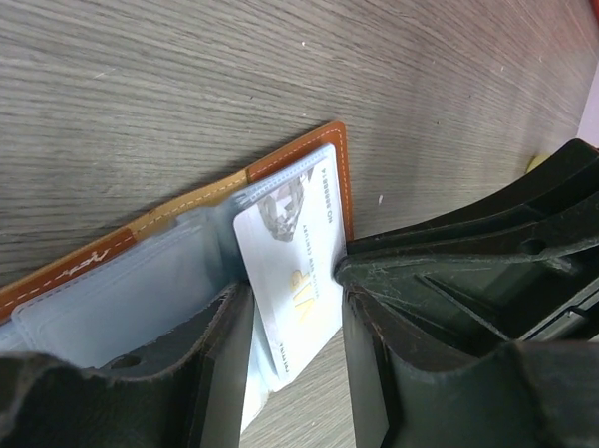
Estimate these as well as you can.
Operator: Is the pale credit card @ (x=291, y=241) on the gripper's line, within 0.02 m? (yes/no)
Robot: Yes.
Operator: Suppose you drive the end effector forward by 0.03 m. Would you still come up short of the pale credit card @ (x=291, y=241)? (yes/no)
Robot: No.
